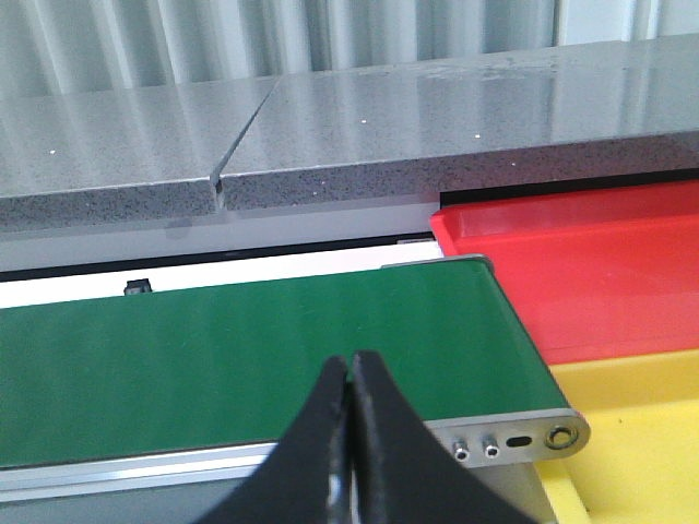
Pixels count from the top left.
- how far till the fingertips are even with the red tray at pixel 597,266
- ~355mm
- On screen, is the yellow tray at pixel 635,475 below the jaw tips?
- yes
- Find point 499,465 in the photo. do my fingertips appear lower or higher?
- higher
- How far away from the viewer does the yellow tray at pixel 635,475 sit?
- ~294mm
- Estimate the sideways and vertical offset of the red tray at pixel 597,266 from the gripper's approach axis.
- 221mm right, then 115mm down
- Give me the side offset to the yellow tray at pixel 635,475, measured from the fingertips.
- 152mm right
